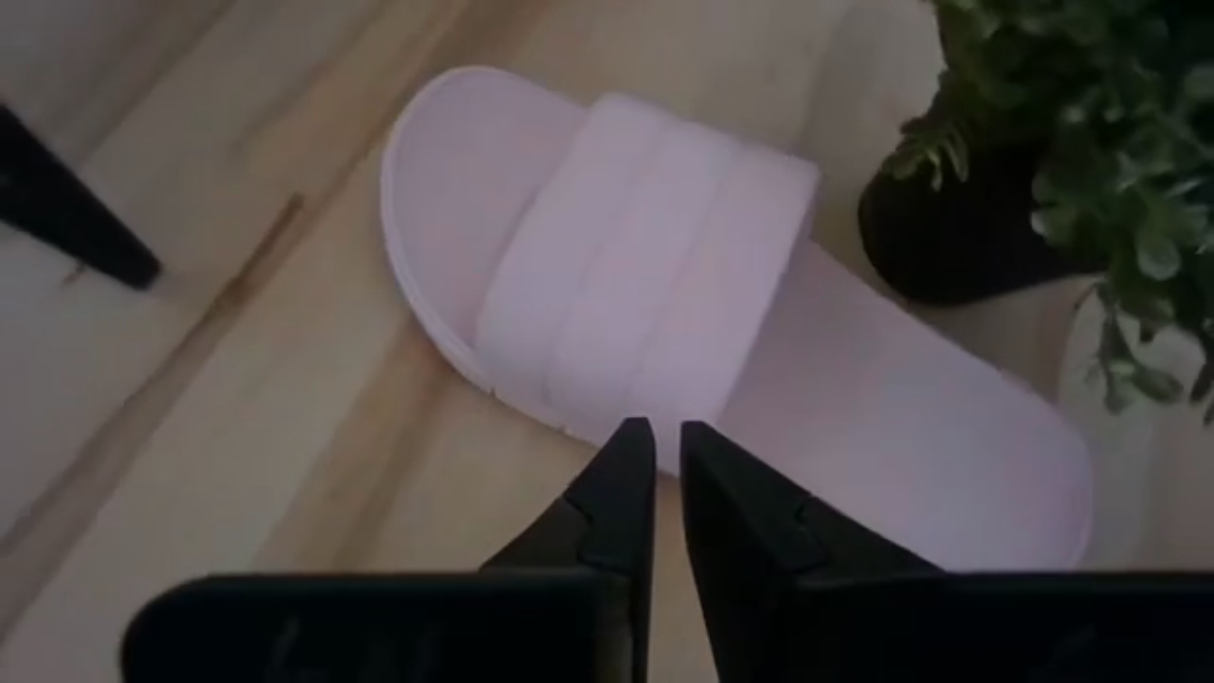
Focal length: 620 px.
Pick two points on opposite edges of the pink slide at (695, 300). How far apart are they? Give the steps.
True size ≈ 24.5 cm
Opposite edges: (382, 189), (1076, 435)
Size in the image = √((1076 - 382)² + (435 - 189)²) = 736 px
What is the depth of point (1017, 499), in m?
0.203
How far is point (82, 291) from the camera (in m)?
0.184
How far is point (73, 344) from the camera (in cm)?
17.9
